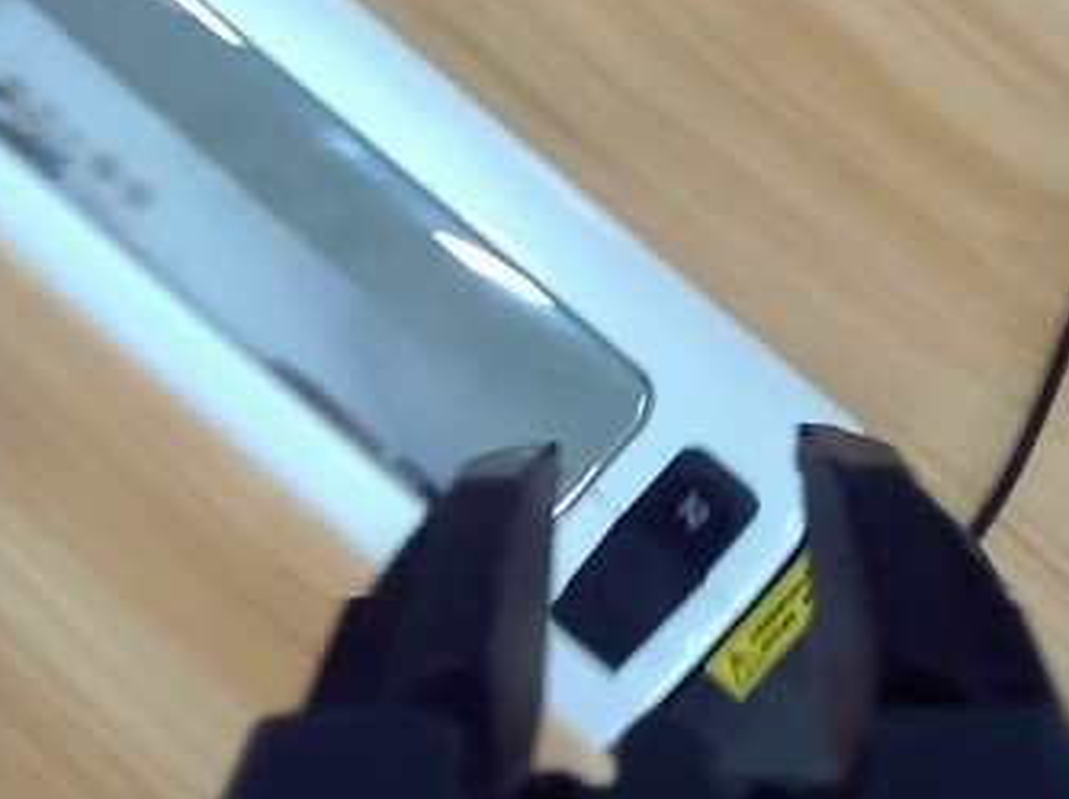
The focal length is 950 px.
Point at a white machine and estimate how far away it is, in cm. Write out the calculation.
Position in the image: (216, 155)
Edges: (223, 433), (489, 115)
Size in pixels = √((489 − 223)² + (433 − 115)²) = 415 px
Actual size ≈ 9.0 cm
Depth = focal length × actual size ÷ size in pixels = 950 × 9.0 ÷ 415 = 20.6 cm
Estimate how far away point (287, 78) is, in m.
0.195
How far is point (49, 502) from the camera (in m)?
0.420
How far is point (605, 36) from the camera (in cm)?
40.9
